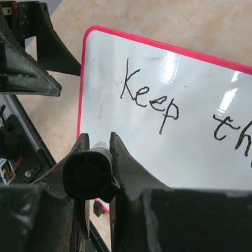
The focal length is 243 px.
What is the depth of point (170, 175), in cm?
27.5
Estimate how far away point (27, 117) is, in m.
0.617
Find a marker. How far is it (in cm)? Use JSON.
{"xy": [89, 175], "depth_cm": 7.4}
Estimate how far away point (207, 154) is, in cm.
23.9
